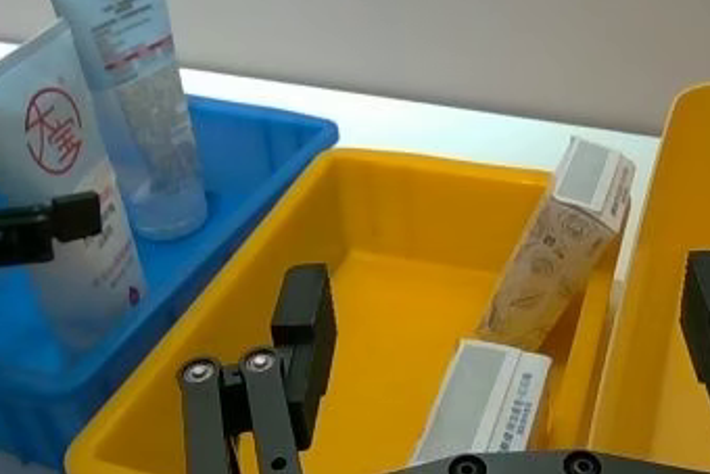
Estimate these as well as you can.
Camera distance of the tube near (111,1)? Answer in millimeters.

That's 409 millimeters.

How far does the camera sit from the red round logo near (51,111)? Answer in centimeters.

I'd estimate 34 centimeters.

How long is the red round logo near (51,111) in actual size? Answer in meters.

It's about 0.04 meters long.

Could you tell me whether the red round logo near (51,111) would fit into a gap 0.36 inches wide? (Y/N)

N

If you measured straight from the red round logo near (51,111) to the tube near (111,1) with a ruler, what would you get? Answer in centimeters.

Estimated: 9 centimeters.

